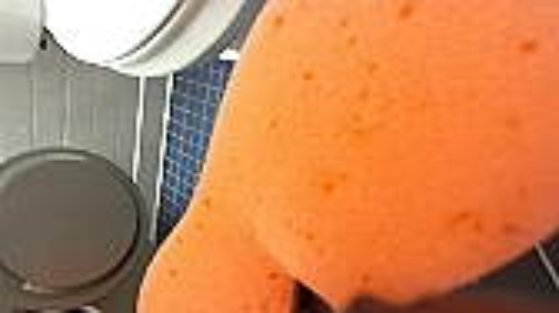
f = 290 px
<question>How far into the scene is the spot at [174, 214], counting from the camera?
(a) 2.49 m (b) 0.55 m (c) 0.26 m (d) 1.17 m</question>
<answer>(d)</answer>
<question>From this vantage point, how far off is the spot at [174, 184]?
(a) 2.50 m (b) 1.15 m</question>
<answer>(b)</answer>
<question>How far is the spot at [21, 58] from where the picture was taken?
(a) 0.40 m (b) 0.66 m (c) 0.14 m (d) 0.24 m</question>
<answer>(b)</answer>
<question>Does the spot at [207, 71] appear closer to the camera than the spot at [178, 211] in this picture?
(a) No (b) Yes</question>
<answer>(b)</answer>
